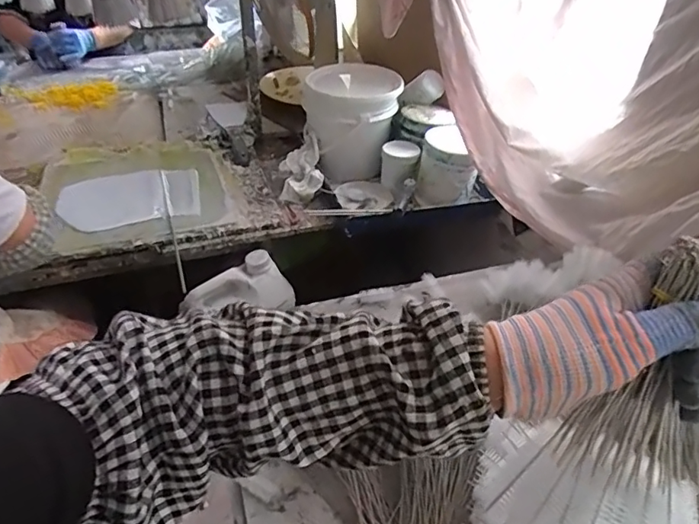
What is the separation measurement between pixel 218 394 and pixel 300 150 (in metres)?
0.789

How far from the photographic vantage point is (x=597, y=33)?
0.832 metres

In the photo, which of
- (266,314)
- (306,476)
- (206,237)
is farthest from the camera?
(206,237)

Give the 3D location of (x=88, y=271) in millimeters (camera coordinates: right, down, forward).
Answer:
(-444, 16, 870)

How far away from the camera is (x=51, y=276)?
2.780ft

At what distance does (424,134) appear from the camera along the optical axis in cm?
95.4

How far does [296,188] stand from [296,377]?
2.421 ft

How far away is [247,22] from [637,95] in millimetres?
735

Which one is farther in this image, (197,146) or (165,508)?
(197,146)

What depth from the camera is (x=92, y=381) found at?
11.15 inches

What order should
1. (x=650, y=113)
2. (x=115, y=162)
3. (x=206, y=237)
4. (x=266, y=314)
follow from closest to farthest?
(x=266, y=314)
(x=650, y=113)
(x=206, y=237)
(x=115, y=162)

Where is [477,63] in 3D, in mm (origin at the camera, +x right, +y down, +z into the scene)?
(217, -336, 865)

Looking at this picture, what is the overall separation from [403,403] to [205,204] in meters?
0.757

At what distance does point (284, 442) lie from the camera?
29.9cm

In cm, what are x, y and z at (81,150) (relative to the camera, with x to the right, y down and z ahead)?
(-54.9, -22.9, 104.7)

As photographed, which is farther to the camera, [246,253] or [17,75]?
[17,75]

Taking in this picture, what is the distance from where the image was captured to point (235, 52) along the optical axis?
54.31 inches

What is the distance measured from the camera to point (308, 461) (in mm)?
312

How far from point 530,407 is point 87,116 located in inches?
48.29

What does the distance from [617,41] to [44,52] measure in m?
1.431

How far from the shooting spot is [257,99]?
3.687 feet

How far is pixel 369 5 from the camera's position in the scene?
133.7 cm

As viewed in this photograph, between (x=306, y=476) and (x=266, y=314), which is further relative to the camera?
(x=306, y=476)
